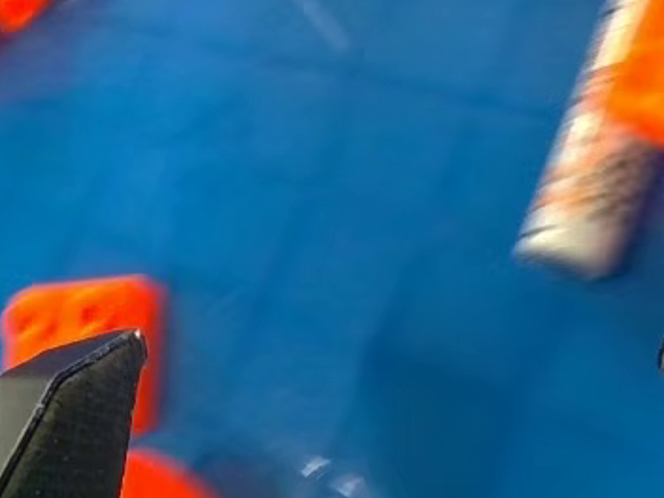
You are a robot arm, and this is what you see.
Measured in 3D, the distance from the surface at <608, 321> to the surface at <97, 383> is 8.8 cm.
Measured from the camera, the surface at <608, 321> is 13.0 cm away.
From the surface at <217, 363> to the surface at <521, 229> it is 6.7 cm.
The camera's distance to the surface at <285, 489> comes out to 14.0 cm.
The distance from the camera to the surface at <649, 249> is 13.1 cm.
